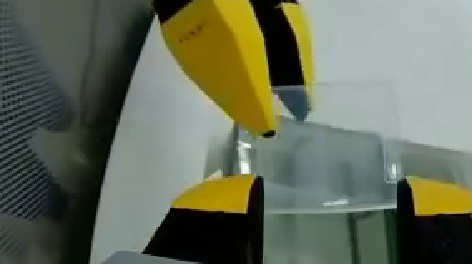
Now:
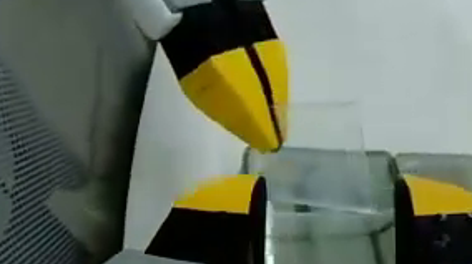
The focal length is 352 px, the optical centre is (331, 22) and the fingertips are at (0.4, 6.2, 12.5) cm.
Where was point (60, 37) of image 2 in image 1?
out of view
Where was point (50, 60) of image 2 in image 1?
out of view
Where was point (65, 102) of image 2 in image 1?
[60, 41]
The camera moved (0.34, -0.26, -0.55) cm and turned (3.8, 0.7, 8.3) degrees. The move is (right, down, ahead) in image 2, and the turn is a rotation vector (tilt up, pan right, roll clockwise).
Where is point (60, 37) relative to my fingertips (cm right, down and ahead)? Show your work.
In image 1: out of view, so can't triangulate
Depth ≈ 19.4 cm
Right of the camera ≈ -19.1 cm
Down from the camera ≈ 1.0 cm
Offset = (right, down, depth) − fingertips = (-19.1, 1.0, 19.4) − (0.4, 6.2, 12.5) = (-19.5, -5.2, 6.9) cm
Between the fingers? no
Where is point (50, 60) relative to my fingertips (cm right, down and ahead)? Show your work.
In image 1: out of view, so can't triangulate
Depth ≈ 18.3 cm
Right of the camera ≈ -19.2 cm
Down from the camera ≈ 2.6 cm
Offset = (right, down, depth) − fingertips = (-19.2, 2.6, 18.3) − (0.4, 6.2, 12.5) = (-19.6, -3.6, 5.8) cm
Between the fingers? no
